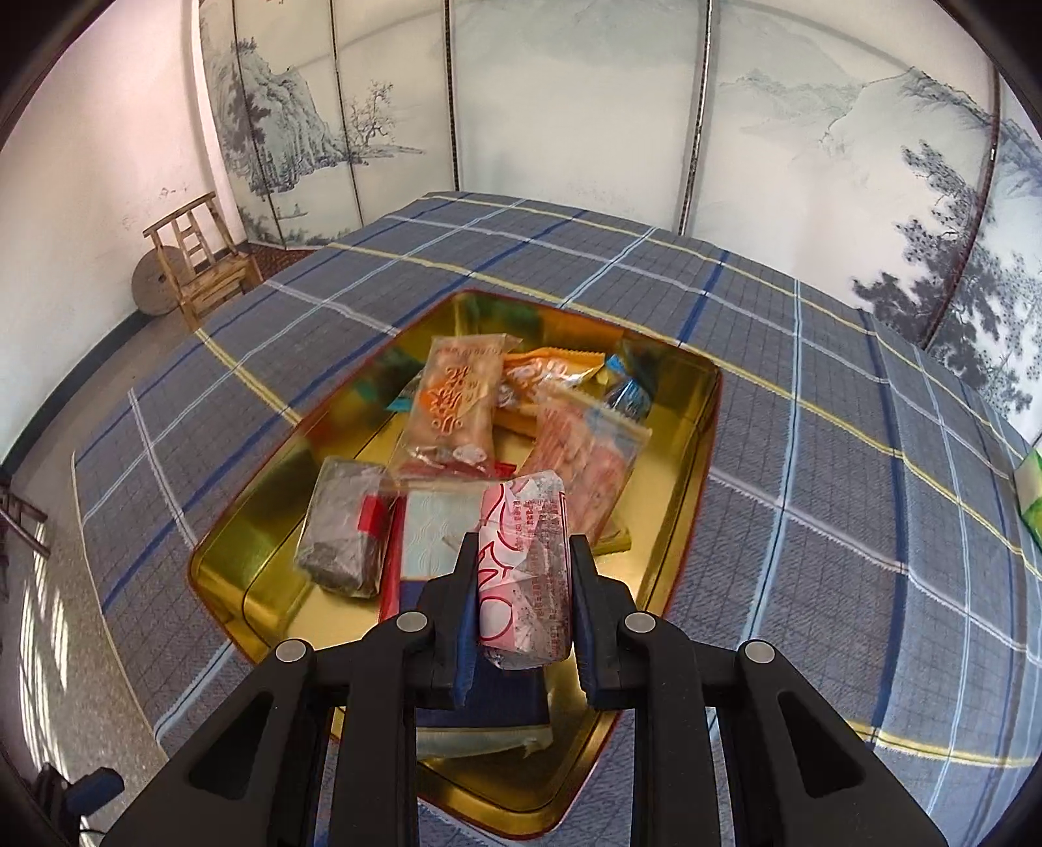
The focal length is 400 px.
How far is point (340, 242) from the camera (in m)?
0.465
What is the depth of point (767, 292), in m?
0.374
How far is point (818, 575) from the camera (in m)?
0.170
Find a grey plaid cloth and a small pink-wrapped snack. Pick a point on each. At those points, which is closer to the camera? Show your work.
Grey plaid cloth: at (859, 533), depth ≈ 18.3 cm
Small pink-wrapped snack: at (522, 530), depth ≈ 11.0 cm
Depths: 11.0 < 18.3
Answer: small pink-wrapped snack
